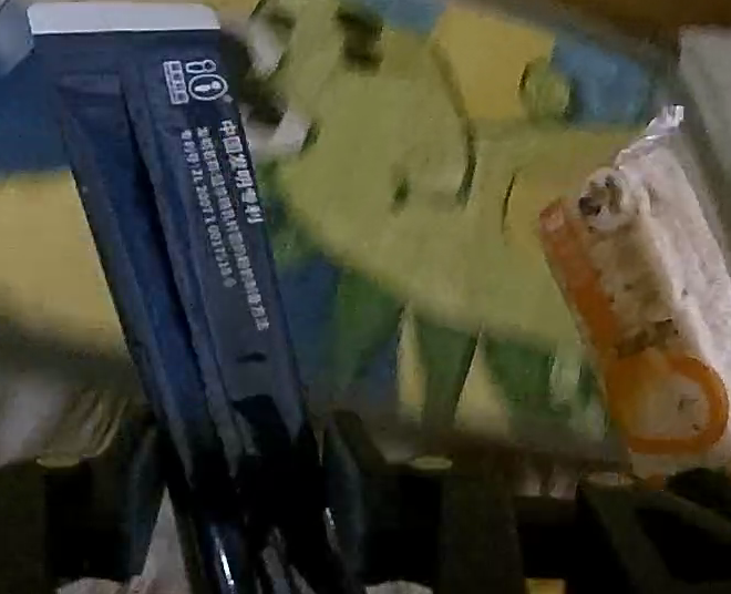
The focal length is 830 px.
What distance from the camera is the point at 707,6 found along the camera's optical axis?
0.491 m

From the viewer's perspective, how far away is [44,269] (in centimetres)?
24.0

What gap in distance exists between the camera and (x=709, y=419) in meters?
0.169

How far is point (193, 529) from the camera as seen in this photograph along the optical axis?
0.458 ft

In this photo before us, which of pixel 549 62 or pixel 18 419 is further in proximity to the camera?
pixel 549 62

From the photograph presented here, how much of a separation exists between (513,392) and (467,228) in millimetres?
78

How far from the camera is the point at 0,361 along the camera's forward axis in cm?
23.6

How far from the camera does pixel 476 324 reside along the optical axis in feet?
1.025

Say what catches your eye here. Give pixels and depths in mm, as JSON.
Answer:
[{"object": "colourful cartoon-printed mat", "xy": [18, 227], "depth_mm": 247}]

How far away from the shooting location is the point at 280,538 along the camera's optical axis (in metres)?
0.144

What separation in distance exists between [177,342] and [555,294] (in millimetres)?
222

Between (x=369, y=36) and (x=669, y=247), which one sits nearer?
(x=669, y=247)

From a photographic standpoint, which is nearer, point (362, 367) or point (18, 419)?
point (18, 419)

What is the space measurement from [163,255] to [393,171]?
0.668 feet

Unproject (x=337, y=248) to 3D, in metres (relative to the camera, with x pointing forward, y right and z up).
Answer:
(0.305, -0.010, 0.018)

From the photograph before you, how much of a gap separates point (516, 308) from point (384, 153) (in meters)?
0.087

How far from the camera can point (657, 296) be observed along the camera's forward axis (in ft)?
0.576

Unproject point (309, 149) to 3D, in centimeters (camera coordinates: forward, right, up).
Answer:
(32.9, -2.2, 6.0)
